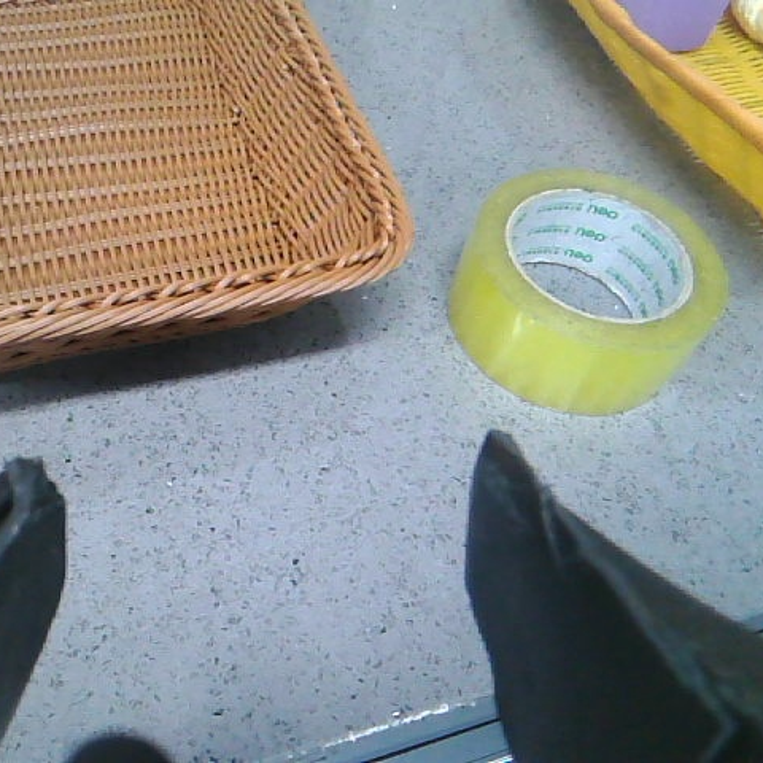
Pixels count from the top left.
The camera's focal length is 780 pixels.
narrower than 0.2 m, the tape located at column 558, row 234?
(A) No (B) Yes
B
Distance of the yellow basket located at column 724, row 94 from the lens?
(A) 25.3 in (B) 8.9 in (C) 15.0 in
C
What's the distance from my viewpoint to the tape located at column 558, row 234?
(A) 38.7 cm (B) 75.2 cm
A
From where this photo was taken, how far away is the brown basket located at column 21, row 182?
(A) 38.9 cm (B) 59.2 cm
A
